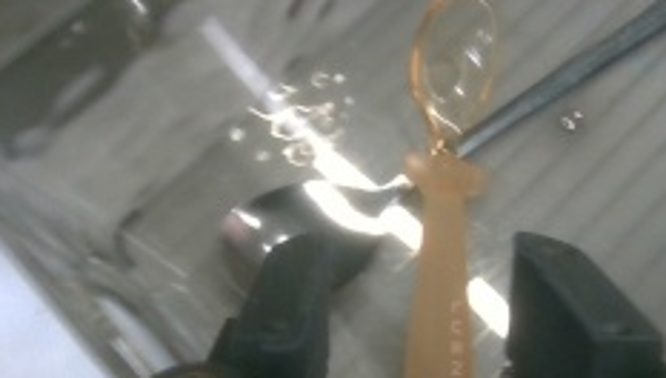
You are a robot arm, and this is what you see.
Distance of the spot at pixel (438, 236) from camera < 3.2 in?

No.

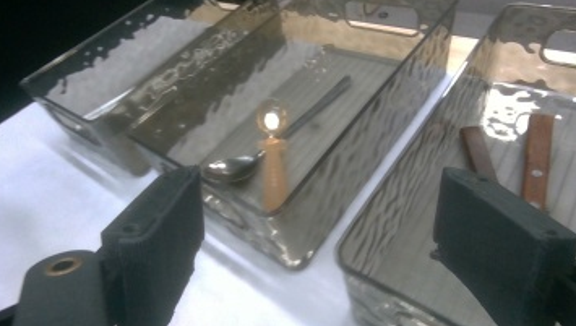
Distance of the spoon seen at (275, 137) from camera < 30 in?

Yes.

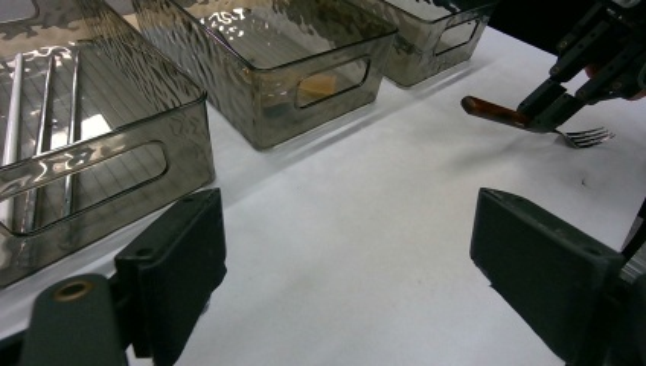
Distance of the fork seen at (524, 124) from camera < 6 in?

No.

